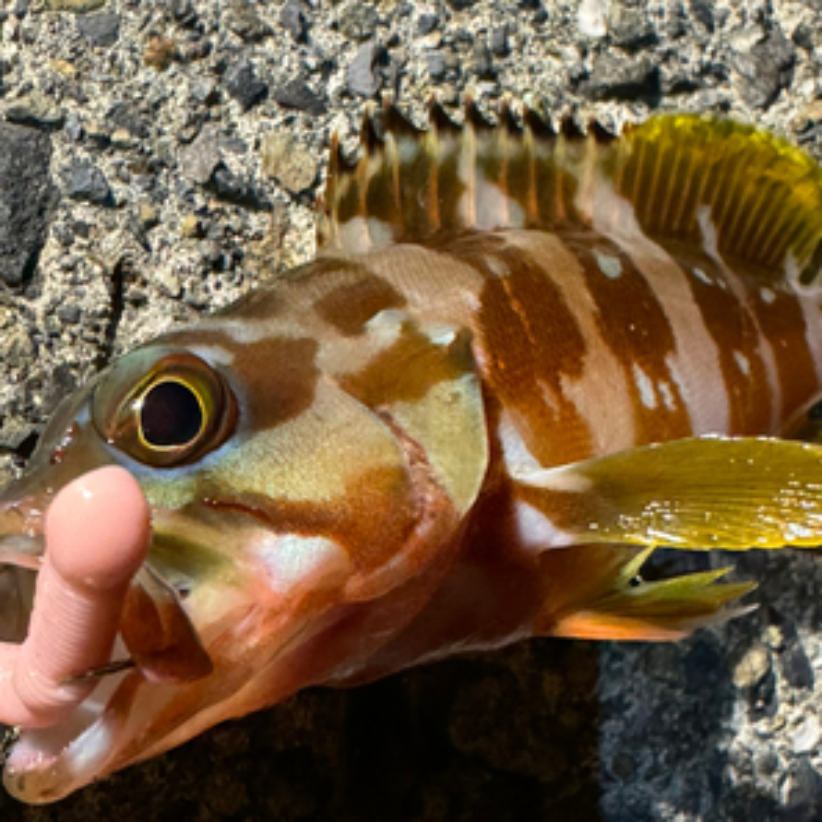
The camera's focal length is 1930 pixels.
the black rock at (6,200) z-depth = 211 millimetres
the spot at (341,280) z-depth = 184 millimetres
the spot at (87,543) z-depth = 148 millimetres
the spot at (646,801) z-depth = 218 millimetres
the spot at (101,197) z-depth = 215 millimetres
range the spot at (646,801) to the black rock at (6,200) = 98 millimetres
